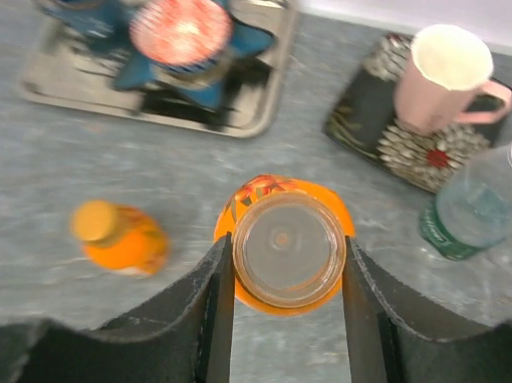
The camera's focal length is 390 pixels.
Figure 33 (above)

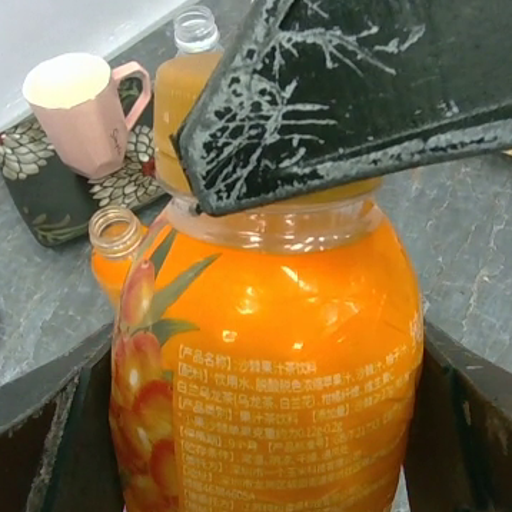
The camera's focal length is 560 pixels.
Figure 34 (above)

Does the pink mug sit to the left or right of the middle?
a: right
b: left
b
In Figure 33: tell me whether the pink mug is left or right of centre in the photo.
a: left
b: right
b
